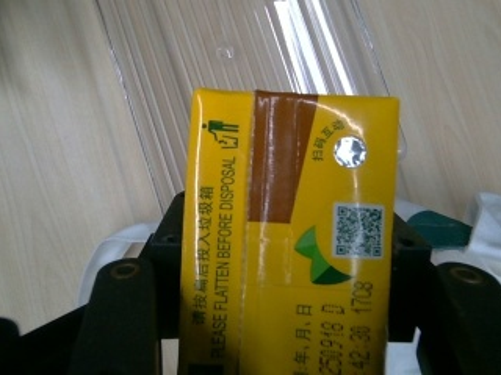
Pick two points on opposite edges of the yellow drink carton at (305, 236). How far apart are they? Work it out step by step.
Actual size ≈ 4.3 cm
Opposite edges: (184, 230), (392, 241)
Size in the image = √((392 − 184)² + (241 − 230)²) = 208 px
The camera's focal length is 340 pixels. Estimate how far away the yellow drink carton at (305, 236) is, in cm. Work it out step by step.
Depth = focal length × actual size / size in the image = 340 × 4.3 / 208 = 7.0 cm
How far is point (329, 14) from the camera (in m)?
0.286
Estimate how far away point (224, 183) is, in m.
0.070
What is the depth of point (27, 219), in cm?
26.3
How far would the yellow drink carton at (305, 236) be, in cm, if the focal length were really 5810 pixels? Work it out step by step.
Depth = focal length × actual size / size in the image = 5810 × 4.3 / 208 = 120.1 cm
